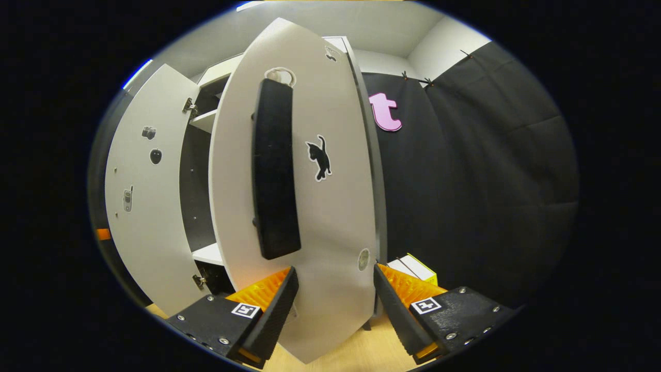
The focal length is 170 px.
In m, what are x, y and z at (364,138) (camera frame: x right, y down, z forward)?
(0.063, -0.109, 0.294)

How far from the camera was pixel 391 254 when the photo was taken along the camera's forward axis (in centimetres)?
73.8

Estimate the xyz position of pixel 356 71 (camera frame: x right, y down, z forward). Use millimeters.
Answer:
(62, -333, 306)

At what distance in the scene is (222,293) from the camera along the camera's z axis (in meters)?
0.399

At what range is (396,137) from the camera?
787 mm

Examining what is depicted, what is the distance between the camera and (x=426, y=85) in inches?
35.43

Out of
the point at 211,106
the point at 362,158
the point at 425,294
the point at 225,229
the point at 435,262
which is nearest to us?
the point at 425,294

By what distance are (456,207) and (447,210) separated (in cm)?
7.5

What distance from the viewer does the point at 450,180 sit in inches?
29.92

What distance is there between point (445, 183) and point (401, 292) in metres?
0.893

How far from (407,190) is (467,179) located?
15.97 inches

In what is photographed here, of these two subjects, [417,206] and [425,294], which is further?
[417,206]

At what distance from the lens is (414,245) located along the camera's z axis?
0.734 metres

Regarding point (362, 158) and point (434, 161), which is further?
point (434, 161)

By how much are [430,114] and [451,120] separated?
14.9 centimetres

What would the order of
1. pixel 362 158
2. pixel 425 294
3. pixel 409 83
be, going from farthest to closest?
1. pixel 409 83
2. pixel 362 158
3. pixel 425 294

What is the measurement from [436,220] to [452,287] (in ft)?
1.862

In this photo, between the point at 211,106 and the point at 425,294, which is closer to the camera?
the point at 425,294

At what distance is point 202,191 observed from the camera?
458mm

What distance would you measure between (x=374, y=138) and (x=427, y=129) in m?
0.763

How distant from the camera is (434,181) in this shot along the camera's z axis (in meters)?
0.761

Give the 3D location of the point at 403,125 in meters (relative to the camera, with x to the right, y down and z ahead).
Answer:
(0.403, -0.411, 0.801)

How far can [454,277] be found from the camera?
67.1 centimetres
